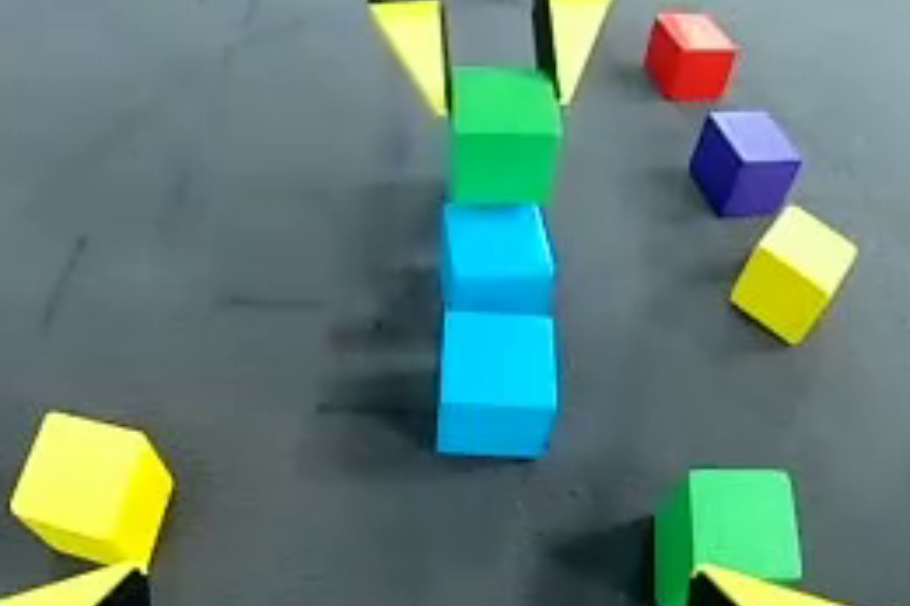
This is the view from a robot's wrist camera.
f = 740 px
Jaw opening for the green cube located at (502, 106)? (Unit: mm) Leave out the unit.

32

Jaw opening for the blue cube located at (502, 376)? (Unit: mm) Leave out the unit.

30

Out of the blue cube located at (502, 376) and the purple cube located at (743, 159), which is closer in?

blue cube

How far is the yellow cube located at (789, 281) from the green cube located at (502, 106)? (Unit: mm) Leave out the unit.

112

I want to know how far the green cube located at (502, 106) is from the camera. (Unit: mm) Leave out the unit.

217

